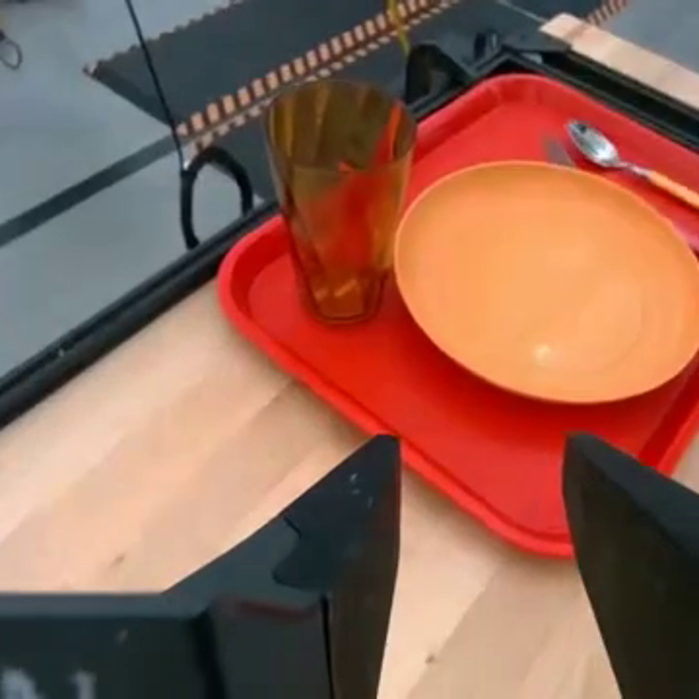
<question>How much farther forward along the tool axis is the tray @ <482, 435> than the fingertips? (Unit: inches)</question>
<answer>The tray @ <482, 435>: 12 in.</answer>
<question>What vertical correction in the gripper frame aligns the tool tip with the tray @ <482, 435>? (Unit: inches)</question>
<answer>You'd move 6 in down.</answer>
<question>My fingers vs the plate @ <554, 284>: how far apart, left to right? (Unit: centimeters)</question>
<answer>9 cm to the right.</answer>
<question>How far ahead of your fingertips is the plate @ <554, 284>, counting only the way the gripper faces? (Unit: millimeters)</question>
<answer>The plate @ <554, 284> is 410 mm ahead.</answer>
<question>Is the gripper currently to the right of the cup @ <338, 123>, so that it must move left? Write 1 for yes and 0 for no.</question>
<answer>1</answer>
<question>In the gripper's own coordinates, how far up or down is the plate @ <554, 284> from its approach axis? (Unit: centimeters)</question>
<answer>It's 7 cm down in the gripper's frame.</answer>
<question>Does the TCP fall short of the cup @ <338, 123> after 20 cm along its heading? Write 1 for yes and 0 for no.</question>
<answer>1</answer>
